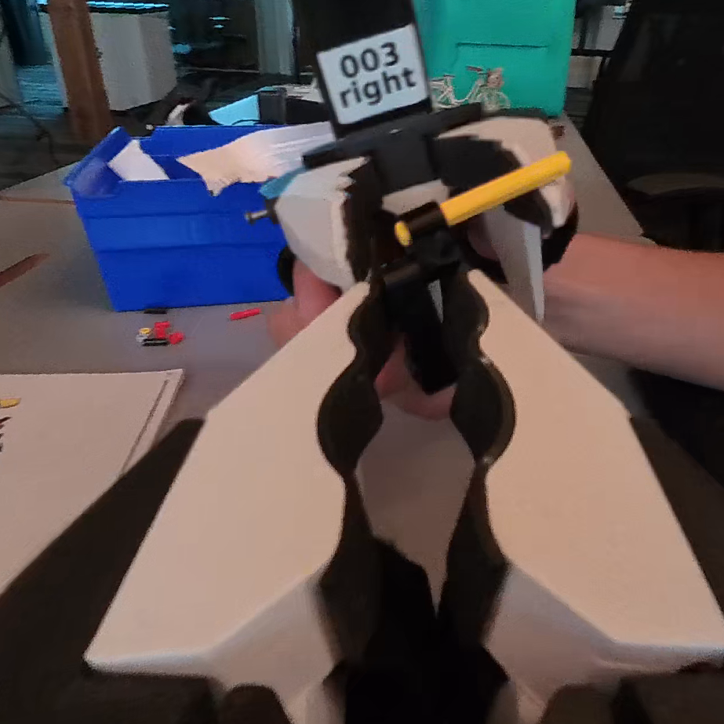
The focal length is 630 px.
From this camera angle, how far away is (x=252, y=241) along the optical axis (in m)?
0.488

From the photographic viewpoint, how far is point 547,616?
66 millimetres

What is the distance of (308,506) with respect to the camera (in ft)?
0.269

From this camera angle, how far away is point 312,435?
0.094 m

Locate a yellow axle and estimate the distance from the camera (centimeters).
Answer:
[493,191], 12.9 centimeters

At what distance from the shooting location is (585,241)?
31.6 centimetres

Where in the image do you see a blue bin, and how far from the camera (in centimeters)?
[168, 243], 48.2 centimeters

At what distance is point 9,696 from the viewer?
0.211ft

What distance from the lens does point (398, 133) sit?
0.224 meters

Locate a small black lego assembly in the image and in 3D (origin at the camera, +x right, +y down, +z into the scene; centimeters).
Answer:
[428, 358], at (1.7, -0.1, 14.4)
